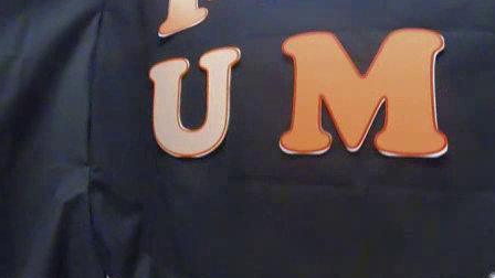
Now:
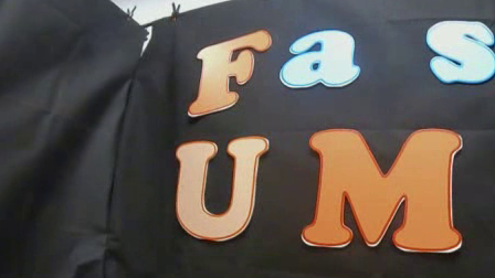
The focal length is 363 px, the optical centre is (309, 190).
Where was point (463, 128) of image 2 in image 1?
[445, 29]
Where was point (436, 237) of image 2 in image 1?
[421, 140]
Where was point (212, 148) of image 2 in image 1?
[184, 64]
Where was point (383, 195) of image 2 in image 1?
[362, 97]
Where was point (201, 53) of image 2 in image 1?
out of view
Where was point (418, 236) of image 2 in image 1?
[400, 139]
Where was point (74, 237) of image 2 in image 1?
[57, 174]
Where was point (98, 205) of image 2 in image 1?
[78, 139]
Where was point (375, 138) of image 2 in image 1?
[350, 40]
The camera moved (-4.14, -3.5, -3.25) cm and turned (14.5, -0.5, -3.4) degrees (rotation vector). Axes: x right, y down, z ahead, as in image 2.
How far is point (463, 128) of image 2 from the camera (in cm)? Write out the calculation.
In image 1: (445, 29)
Lens distortion: too large to triangulate
Depth by eye ~ 84.9 cm
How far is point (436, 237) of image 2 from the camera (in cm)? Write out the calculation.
In image 1: (421, 140)
Lens distortion: too large to triangulate
Depth by eye ~ 78.2 cm
